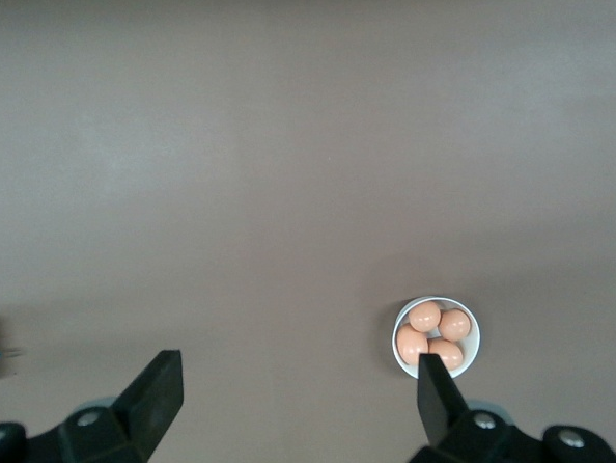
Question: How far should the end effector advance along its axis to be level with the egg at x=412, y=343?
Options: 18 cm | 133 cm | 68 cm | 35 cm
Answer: 35 cm

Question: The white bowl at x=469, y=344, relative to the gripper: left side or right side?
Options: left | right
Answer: right

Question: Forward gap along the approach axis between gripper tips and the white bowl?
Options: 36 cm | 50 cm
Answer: 36 cm

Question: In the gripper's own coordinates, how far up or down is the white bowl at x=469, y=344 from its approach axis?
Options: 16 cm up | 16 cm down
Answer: 16 cm down

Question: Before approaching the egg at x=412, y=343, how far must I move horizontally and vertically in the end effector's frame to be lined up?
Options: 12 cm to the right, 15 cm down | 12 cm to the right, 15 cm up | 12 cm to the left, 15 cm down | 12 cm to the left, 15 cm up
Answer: 12 cm to the right, 15 cm down

